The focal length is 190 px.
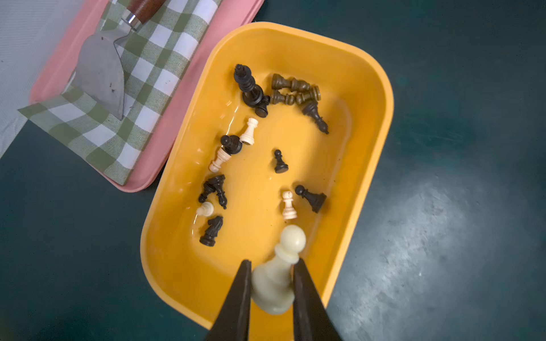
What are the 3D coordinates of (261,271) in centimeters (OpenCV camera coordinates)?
(-0.4, 4.6, 8.9)

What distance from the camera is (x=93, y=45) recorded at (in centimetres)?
23.3

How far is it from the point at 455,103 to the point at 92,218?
44.5 centimetres

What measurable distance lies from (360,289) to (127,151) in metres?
0.300

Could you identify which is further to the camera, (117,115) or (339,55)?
(117,115)

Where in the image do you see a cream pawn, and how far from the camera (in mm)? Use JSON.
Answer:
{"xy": [273, 283], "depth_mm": 86}

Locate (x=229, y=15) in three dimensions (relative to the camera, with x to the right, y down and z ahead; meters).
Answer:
(-0.049, -0.167, 0.226)

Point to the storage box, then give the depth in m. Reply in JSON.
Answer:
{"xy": [381, 89], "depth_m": 0.153}

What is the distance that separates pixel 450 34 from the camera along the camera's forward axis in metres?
0.204

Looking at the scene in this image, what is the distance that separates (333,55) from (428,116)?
123mm

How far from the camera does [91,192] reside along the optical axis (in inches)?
9.85

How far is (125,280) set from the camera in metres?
0.236

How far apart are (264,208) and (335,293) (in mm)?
112

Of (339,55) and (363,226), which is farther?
(363,226)

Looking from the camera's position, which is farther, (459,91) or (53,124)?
(53,124)

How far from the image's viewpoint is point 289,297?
0.283 feet

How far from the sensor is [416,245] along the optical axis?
195 millimetres

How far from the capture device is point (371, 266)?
19.9 cm

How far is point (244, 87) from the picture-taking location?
0.194m
